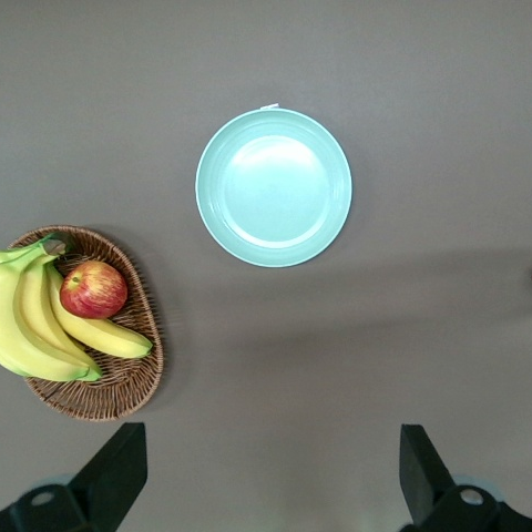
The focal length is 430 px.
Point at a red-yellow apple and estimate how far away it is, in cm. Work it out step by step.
Location: (94, 288)
Endpoints: (93, 261), (93, 317)
Apparent size = 317 - 261 = 56 px
Real size ≈ 7.2 cm
Depth = focal length · real size / apparent size = 430 · 7.2 / 56 = 55.3 cm
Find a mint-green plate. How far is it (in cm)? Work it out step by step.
Location: (274, 182)
Endpoints: (273, 106), (273, 266)
Apparent size = 266 - 106 = 160 px
Real size ≈ 20.0 cm
Depth = focal length · real size / apparent size = 430 · 20.0 / 160 = 53.8 cm
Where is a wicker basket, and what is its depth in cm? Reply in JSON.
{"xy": [126, 385], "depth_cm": 61.6}
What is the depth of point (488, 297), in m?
0.586
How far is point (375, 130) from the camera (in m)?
0.548
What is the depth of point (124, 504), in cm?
13.1
